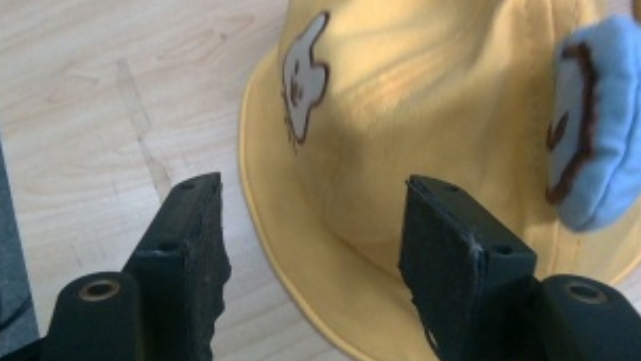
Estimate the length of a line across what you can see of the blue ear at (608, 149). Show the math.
True size ≈ 4.1 cm
Edges: (603, 225), (617, 15)
Size in the image = √((617 − 603)² + (225 − 15)²) = 210 px
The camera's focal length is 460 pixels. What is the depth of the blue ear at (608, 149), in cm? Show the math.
Distance from the camera = focal length × true size / size in the image = 460 × 4.1 / 210 = 9.0 cm
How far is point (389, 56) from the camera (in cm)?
14.1
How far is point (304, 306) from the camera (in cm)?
21.2
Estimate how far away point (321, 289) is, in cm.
20.9
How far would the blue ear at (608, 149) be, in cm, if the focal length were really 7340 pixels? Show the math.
Distance from the camera = focal length × true size / size in the image = 7340 × 4.1 / 210 = 143.3 cm
